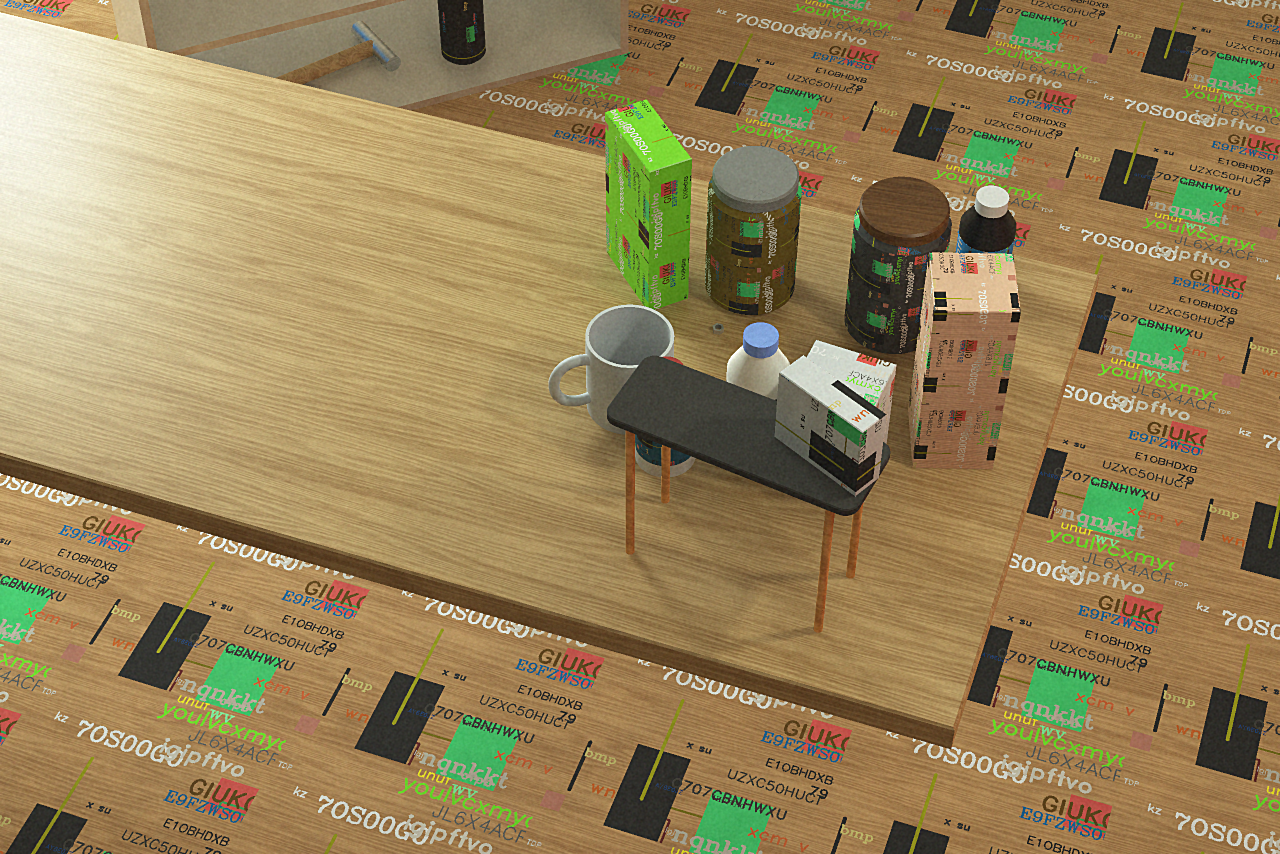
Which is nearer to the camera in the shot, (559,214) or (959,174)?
(559,214)

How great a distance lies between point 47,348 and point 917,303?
79.7 cm

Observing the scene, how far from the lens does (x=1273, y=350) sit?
3200mm

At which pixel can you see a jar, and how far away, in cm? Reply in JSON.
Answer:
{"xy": [893, 261], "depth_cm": 200.8}

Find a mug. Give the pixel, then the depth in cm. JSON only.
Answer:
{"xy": [610, 348], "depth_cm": 205.1}

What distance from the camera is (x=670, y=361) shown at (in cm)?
186.1

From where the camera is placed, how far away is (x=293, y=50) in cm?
362.0

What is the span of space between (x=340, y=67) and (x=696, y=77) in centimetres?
55.9

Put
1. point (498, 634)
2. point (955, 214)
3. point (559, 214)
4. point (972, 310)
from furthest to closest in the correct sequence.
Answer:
point (955, 214)
point (498, 634)
point (559, 214)
point (972, 310)

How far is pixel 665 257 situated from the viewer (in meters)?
2.09

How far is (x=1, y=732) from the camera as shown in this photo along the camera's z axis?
275.6cm

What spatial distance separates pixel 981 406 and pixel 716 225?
11.88 inches

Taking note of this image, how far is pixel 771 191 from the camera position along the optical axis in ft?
6.68

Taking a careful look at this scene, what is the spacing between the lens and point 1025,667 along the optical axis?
282.8 centimetres

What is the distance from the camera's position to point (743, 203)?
2.03 metres

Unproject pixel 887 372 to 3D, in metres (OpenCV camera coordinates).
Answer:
(0.207, -0.046, 1.913)

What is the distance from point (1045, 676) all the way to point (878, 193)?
989mm

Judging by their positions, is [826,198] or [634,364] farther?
[826,198]

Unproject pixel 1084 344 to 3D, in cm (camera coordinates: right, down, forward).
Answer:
(62.4, -11.6, 320.6)
